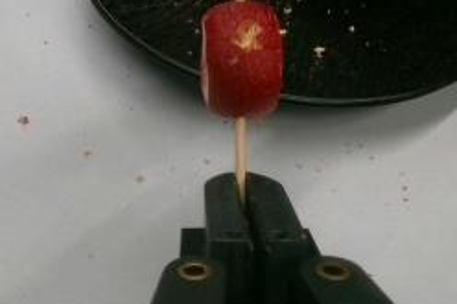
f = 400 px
Query: Determine the physical width of the red fruit slice.
Result: 1.8 centimeters
Query: depth from camera for the plate
A) 40.7 centimeters B) 9.2 centimeters C) 85.9 centimeters D) 19.3 centimeters
Result: D
